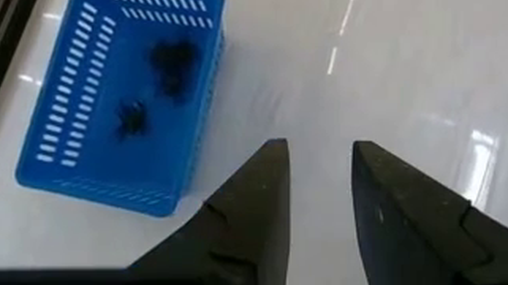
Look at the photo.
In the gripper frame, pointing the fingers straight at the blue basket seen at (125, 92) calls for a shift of 13 cm to the left and 9 cm down.
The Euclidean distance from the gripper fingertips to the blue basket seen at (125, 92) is 31 cm.
